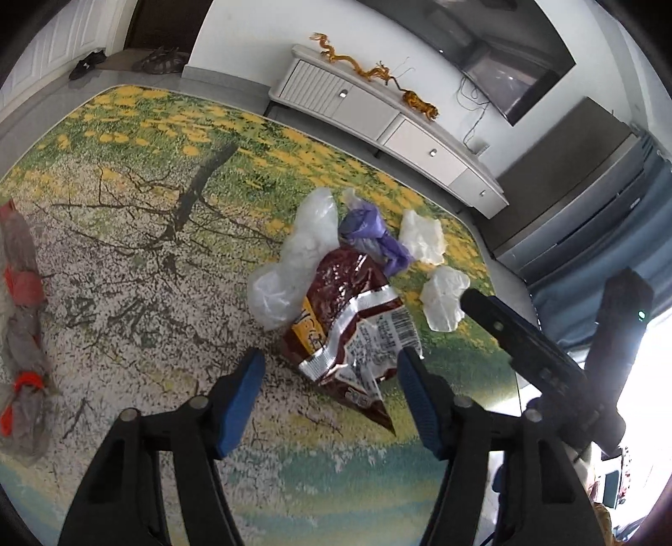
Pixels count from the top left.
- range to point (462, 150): 137 centimeters
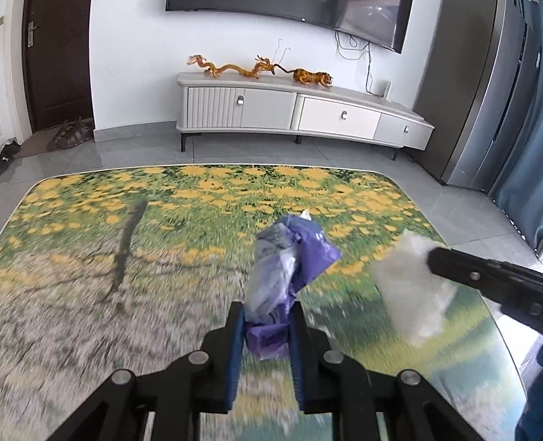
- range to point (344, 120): 146 centimeters
